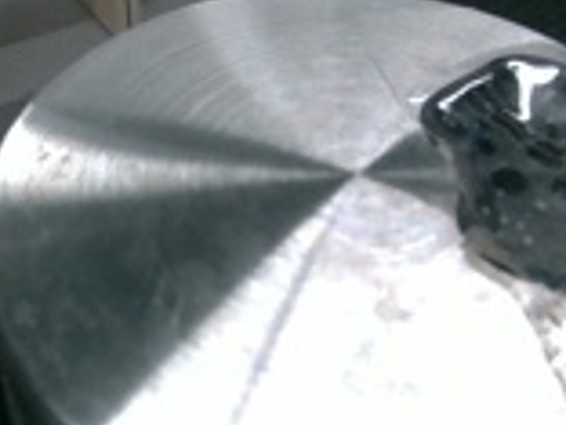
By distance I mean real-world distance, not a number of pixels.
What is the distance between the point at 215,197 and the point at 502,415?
0.03m

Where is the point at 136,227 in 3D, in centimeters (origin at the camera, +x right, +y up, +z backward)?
(-1.4, -0.1, -7.3)

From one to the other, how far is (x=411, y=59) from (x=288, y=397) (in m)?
0.04

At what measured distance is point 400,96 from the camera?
3.39 inches

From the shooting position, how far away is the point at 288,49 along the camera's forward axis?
0.298 ft

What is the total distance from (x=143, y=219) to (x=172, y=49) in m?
0.03

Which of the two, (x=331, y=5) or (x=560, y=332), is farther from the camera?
(x=331, y=5)

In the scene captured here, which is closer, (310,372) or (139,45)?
(310,372)

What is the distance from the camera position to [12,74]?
5.926 ft

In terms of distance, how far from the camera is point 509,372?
6.6 centimetres

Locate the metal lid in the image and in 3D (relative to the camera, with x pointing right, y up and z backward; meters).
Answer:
[324, 303], at (0.003, -0.008, -0.069)

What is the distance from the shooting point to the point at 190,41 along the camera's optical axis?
3.62 inches

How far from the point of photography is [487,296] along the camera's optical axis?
70 mm

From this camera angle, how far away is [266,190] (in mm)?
76

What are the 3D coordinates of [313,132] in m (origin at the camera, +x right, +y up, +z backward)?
(0.003, 0.008, -0.081)

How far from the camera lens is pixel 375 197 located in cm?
7.6

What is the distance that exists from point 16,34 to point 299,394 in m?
2.03
